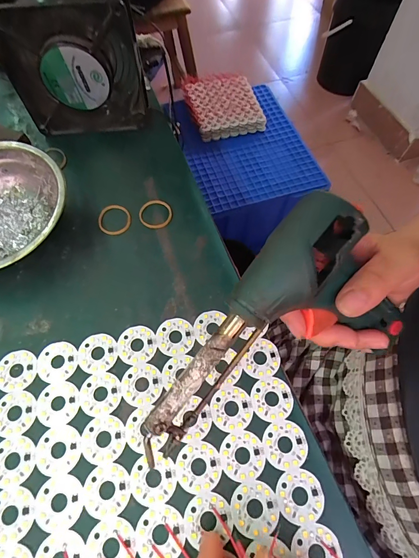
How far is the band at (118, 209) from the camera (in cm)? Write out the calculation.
Opposite edges: (98, 220), (131, 220)
Actual size ≈ 3.2 cm
Apparent size = 131 - 98 = 33 px
Focal length ≈ 320 px
Distance = focal length * actual size / apparent size = 320 * 3.2 / 33 = 31.0 cm
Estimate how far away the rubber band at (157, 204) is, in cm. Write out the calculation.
Opposite edges: (138, 214), (173, 214)
Actual size ≈ 3.3 cm
Apparent size = 173 - 138 = 35 px
Distance = focal length * actual size / apparent size = 320 * 3.3 / 35 = 30.2 cm
